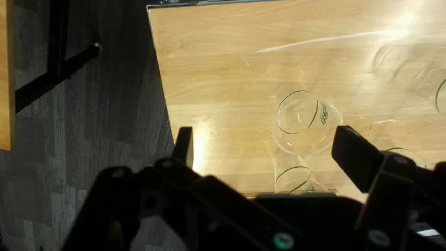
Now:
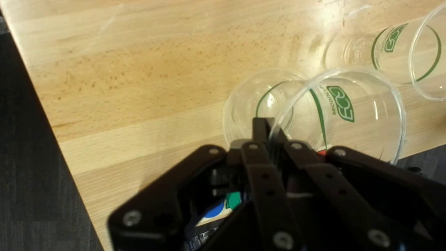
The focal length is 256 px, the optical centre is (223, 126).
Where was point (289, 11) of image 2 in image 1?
[332, 117]
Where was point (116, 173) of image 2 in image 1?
hidden
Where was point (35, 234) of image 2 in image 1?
[116, 150]
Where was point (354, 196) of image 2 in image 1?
on the gripper
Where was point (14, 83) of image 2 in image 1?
[113, 37]
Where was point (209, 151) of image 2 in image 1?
on the gripper
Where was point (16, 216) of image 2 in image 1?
[105, 135]
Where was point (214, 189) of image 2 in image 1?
on the gripper
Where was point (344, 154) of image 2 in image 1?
on the gripper
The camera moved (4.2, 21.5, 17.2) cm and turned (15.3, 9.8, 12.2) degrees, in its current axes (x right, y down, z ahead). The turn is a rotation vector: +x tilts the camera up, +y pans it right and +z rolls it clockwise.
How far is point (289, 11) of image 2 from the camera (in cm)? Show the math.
Match in image 1: (332, 117)
Lens distortion: small
Without the rotation = (332, 117) rotated by (-15.3, -9.8, -12.2) degrees = (288, 167)
Parallax in y = 167 - 11 = 156 px
Pixels from centre = 167 - 126 = 41 px
Depth = (focal length · move down - pixels from centre · move ahead) / parallax = (256 · 21.5 - 41 · 17.2) / 156 = (5504 - 705.2) / 156 = 4798.8 / 156 = 30.8 cm
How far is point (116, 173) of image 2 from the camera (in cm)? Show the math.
Match in image 1: hidden, so can't triangulate
Depth by eye ≈ 31.5 cm
